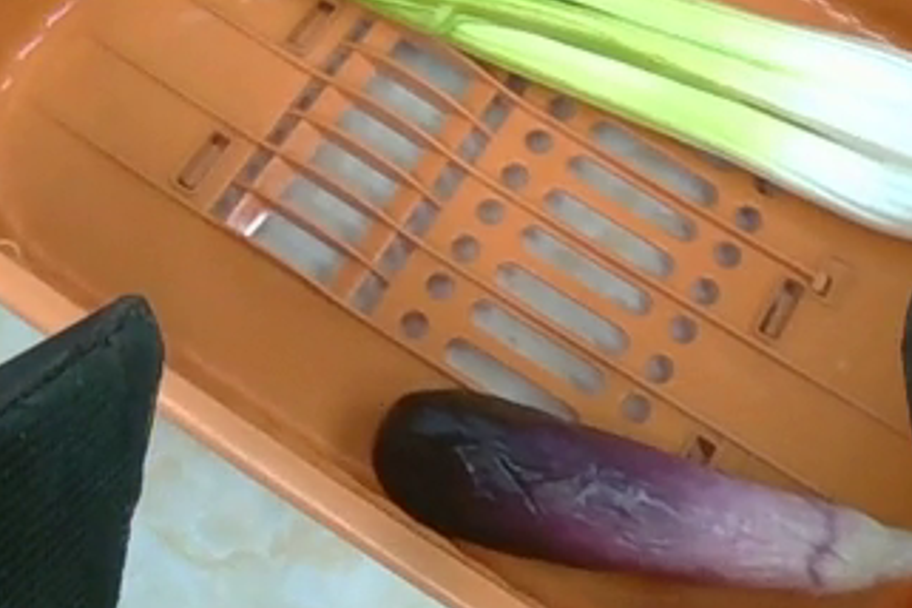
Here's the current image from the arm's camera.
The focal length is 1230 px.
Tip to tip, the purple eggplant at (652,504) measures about 15.2 cm.
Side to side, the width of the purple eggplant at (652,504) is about 3.6 cm.
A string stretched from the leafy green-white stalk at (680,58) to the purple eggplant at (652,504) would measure 14.6 cm.
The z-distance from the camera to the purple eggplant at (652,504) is 35.8 cm.
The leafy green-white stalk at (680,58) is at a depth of 41.3 cm.
